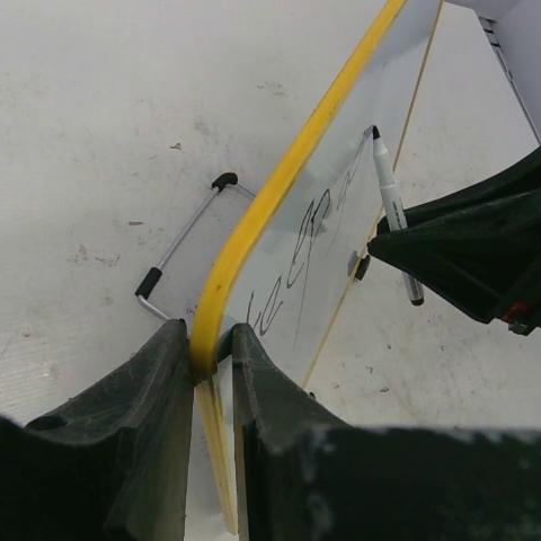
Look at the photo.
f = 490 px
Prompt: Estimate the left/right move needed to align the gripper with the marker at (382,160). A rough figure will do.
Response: 9 cm to the right

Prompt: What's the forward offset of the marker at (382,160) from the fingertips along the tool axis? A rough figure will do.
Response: 13 cm

